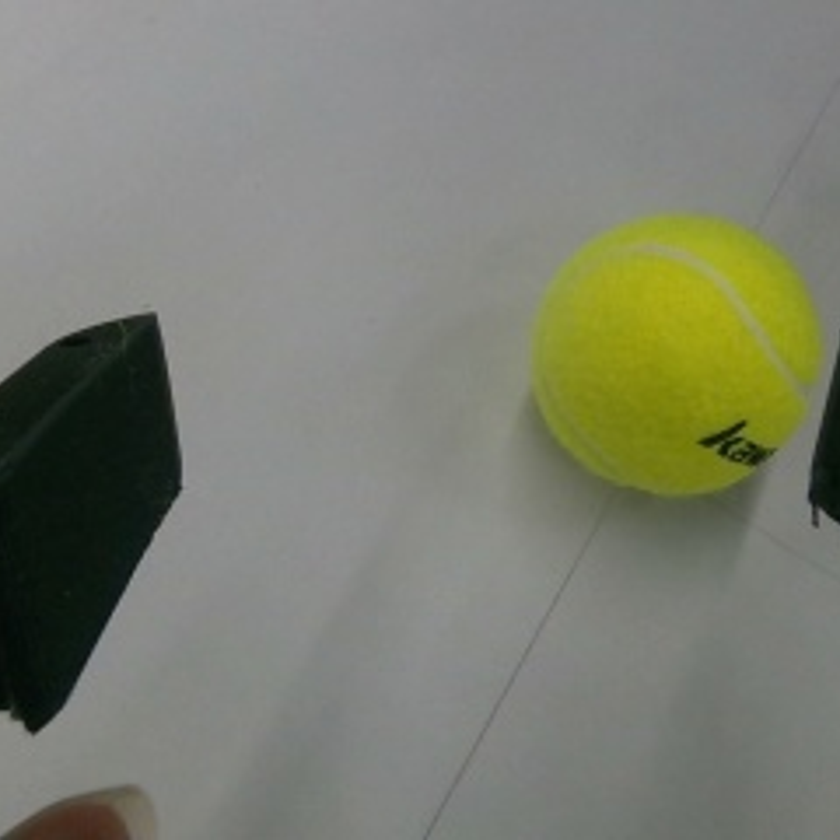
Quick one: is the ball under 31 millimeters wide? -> Nope.
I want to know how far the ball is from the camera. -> Roughly 153 millimeters.
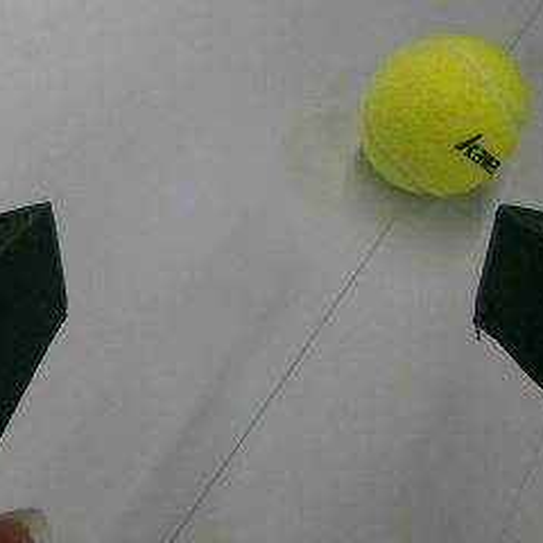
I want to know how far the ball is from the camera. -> Roughly 182 millimeters.
